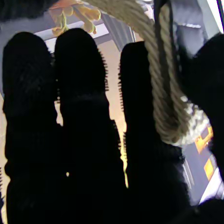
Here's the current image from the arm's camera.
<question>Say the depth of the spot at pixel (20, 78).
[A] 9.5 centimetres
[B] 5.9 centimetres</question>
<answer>A</answer>
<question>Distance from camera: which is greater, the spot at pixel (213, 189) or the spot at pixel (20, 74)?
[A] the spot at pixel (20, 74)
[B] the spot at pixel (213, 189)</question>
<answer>B</answer>
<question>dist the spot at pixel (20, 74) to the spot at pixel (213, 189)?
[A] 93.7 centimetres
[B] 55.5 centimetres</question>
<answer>A</answer>
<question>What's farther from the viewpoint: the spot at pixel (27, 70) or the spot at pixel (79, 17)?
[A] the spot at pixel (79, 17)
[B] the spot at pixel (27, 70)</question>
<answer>A</answer>
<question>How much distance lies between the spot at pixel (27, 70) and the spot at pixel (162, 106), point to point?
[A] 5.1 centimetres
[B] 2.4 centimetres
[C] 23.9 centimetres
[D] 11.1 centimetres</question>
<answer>A</answer>
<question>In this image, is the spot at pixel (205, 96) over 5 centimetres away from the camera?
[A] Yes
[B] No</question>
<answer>A</answer>
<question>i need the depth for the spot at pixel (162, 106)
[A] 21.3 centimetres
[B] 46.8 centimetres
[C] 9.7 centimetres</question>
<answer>C</answer>
